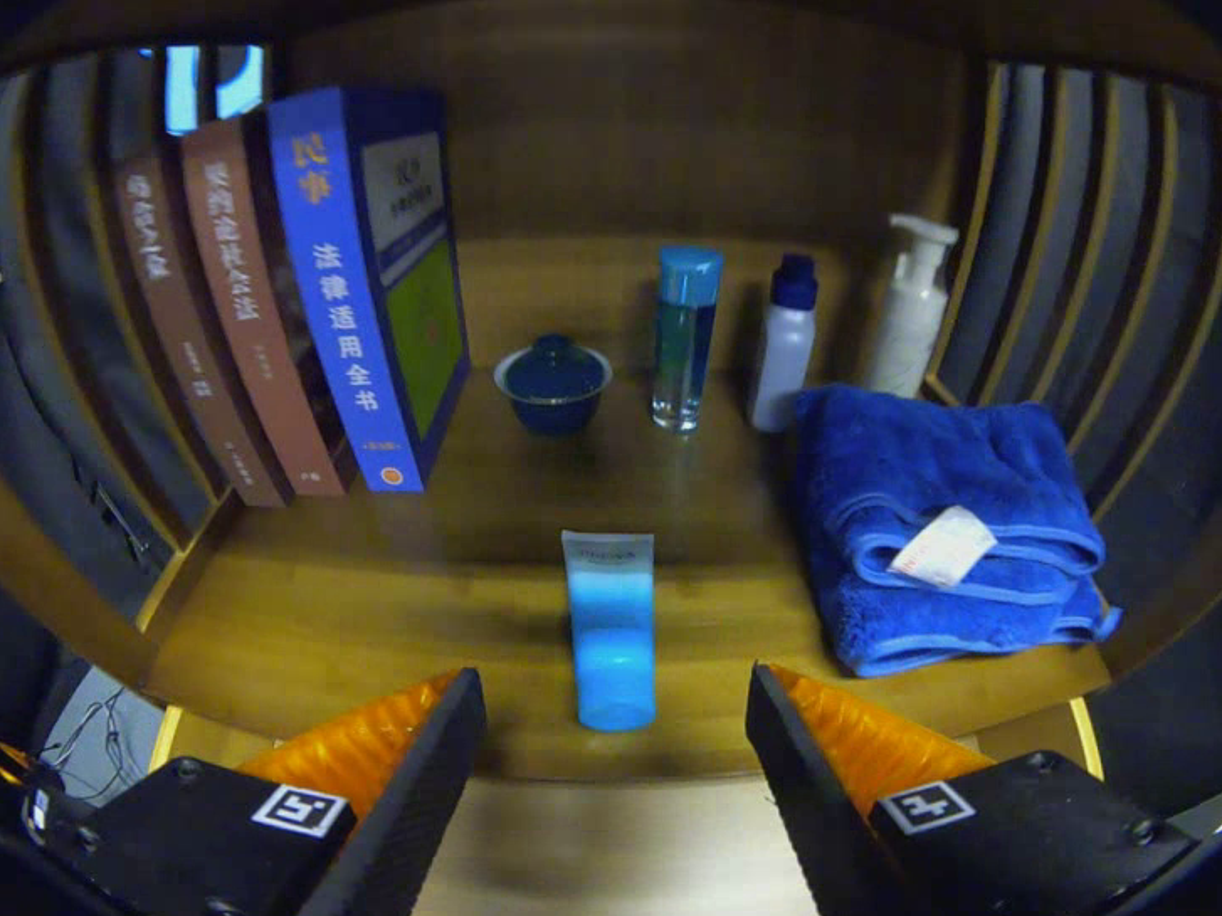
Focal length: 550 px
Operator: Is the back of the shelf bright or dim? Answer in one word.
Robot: Dim
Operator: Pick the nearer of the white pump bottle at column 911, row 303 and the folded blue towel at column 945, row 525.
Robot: the folded blue towel
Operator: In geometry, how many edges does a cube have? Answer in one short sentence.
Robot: A cube has twelve edges.
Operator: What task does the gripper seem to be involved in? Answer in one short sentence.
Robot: It seems to be picking up or placing an item on a shelf.
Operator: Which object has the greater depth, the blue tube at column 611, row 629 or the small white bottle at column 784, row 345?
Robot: The small white bottle.
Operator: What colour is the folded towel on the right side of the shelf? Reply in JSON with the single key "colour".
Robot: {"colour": "blue"}
